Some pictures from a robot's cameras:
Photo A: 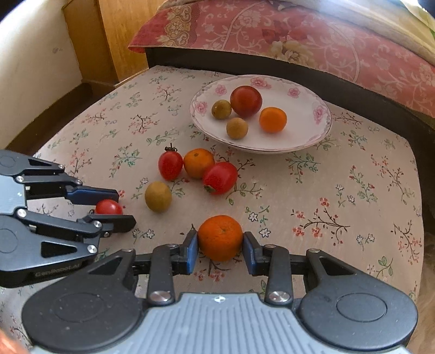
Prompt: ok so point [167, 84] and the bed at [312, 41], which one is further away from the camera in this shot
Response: point [167, 84]

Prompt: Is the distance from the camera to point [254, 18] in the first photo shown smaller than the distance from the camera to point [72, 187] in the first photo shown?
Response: nope

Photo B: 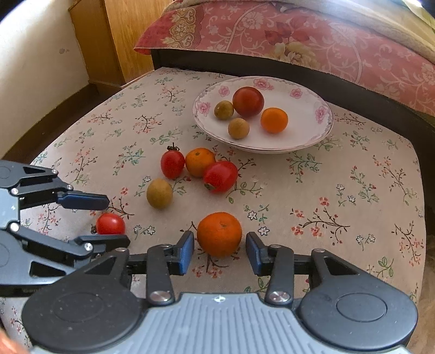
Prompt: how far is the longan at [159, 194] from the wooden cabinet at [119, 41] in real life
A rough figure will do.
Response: about 79 cm

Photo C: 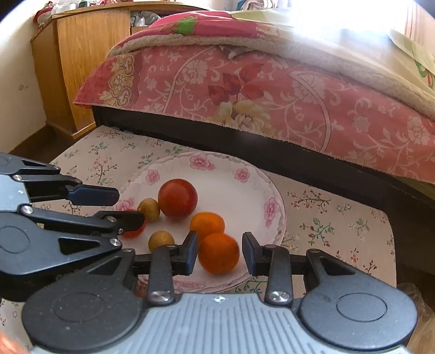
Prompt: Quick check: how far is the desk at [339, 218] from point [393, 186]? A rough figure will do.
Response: about 10 cm

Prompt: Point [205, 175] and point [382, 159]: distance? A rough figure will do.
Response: about 23 cm

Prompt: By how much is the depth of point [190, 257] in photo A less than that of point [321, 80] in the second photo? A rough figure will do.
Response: 16 cm

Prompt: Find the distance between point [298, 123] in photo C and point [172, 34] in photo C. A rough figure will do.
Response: about 23 cm

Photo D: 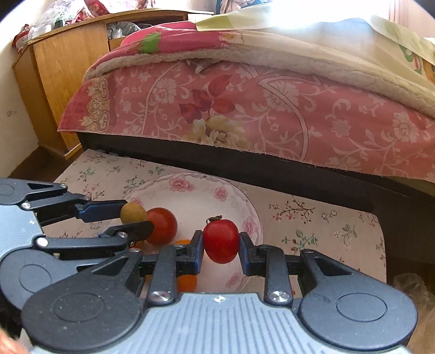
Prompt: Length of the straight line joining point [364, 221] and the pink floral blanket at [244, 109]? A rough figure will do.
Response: about 21 cm

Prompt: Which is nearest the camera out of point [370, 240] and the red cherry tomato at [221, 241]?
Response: the red cherry tomato at [221, 241]

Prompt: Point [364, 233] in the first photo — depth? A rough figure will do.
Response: about 16 cm

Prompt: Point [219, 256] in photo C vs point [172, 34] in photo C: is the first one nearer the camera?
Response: yep

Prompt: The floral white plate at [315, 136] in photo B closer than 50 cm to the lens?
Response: yep

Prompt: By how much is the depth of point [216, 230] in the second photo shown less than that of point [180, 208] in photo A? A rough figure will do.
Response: 6 cm

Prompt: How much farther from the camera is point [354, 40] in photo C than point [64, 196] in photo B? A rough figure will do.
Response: 3 cm

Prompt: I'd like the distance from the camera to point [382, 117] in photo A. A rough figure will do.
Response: about 24 cm

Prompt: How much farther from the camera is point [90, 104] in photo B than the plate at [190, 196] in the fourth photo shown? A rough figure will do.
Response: 67 cm

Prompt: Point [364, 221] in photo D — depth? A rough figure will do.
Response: about 22 cm

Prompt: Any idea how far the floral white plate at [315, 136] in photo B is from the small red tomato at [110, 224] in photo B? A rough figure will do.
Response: about 23 cm

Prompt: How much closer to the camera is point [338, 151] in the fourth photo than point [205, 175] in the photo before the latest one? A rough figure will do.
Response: 6 cm

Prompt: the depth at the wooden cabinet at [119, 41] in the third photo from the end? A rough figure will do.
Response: about 57 cm

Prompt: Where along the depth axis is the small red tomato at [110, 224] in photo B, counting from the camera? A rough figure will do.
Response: about 16 cm

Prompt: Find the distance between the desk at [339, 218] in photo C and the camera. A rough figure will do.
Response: about 22 cm

